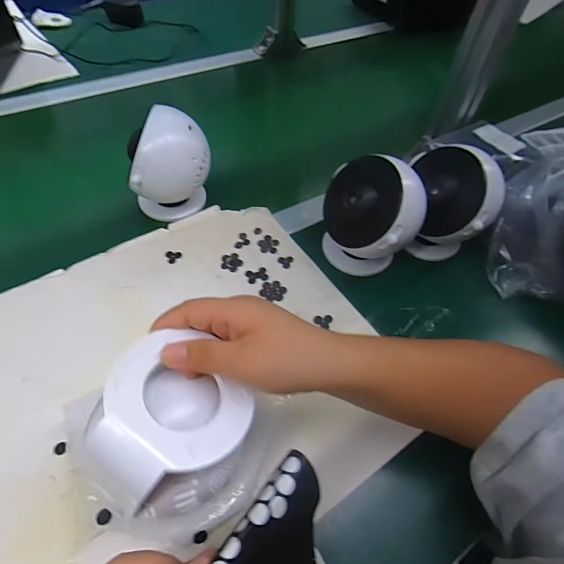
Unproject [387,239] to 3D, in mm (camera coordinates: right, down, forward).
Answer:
(105, -43, 377)

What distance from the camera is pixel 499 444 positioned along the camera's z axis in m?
0.263

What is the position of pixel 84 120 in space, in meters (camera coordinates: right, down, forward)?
(-0.612, -0.501, 1.170)

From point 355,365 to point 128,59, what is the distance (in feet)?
2.449

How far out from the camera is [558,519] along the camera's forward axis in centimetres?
21.4

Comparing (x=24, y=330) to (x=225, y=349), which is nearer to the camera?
(x=225, y=349)

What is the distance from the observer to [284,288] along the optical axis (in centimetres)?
42.8

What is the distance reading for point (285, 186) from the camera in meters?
1.095

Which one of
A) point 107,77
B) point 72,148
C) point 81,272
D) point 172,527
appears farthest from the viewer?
point 72,148

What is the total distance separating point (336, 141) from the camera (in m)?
1.246

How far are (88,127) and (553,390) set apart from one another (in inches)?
52.68

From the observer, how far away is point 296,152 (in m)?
1.056

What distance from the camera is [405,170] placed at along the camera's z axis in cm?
38.2

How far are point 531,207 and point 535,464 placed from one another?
0.293m

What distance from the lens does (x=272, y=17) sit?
0.758m

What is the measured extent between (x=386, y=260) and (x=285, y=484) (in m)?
0.316

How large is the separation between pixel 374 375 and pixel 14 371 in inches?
12.76

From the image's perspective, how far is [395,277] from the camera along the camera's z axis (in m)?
0.477

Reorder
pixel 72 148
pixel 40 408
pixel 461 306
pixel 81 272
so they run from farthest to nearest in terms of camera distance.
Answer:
pixel 72 148
pixel 461 306
pixel 81 272
pixel 40 408

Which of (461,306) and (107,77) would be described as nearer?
(461,306)

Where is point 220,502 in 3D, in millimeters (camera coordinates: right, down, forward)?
(-44, 158, 270)

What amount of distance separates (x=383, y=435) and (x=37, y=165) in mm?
1285

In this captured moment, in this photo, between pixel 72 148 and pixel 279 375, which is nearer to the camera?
pixel 279 375
